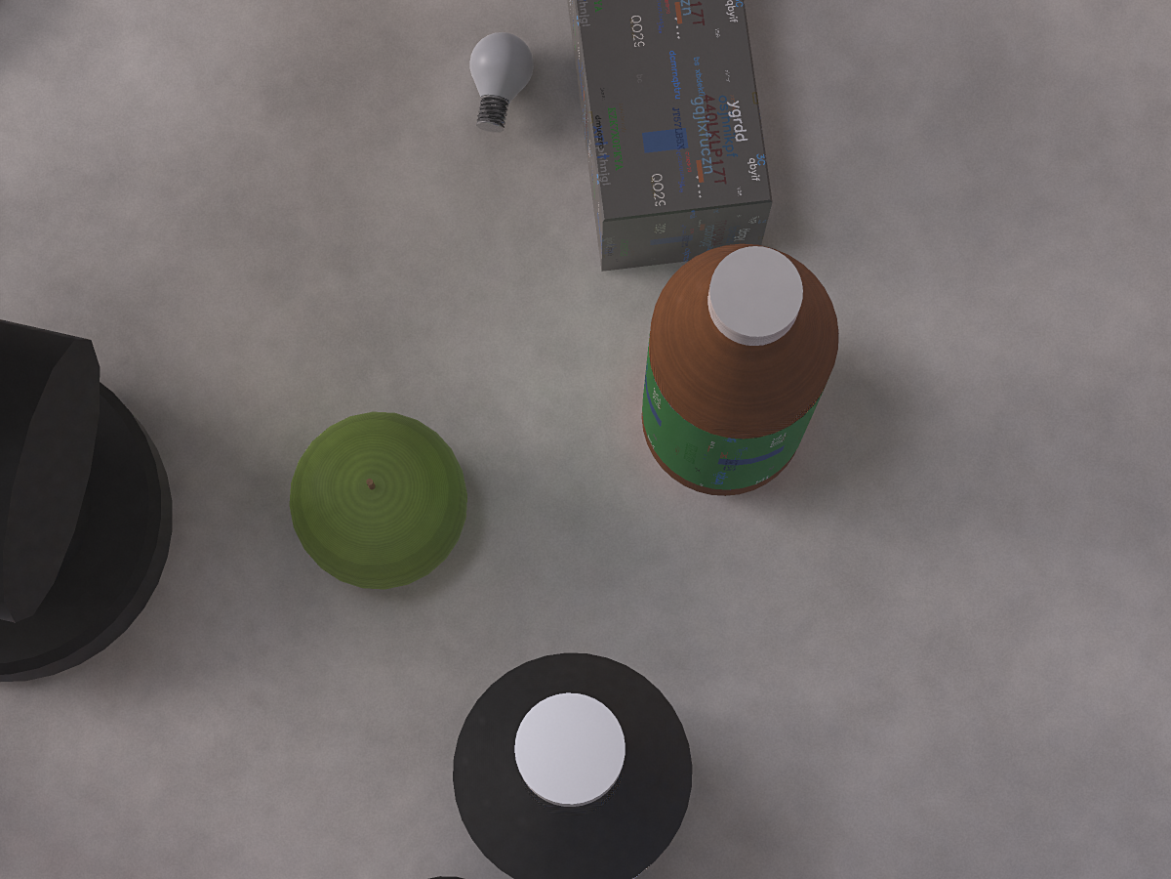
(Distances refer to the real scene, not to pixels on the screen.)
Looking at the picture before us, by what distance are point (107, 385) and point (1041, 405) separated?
37.6 cm

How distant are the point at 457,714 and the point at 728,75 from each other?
269 mm

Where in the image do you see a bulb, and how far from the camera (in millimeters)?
[499, 76], 1004 millimeters

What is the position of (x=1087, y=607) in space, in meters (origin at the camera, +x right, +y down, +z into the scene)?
(0.199, 0.067, 0.986)

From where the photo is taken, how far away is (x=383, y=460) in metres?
0.935

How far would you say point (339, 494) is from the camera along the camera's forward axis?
36.73 inches

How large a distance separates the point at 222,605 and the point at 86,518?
6.8cm

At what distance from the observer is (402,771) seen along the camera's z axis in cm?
97.5

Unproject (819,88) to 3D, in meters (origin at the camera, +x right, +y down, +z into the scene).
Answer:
(0.096, -0.144, 1.027)

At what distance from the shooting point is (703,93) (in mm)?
948

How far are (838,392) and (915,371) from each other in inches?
1.27

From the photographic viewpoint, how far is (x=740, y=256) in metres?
0.804

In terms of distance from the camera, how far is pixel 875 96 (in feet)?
3.367

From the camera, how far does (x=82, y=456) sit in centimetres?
85.9

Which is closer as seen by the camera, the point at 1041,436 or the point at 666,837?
the point at 666,837

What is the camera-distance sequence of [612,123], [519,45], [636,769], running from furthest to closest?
1. [519,45]
2. [612,123]
3. [636,769]

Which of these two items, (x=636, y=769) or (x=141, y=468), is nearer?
(x=636, y=769)

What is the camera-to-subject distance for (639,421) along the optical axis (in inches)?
39.40
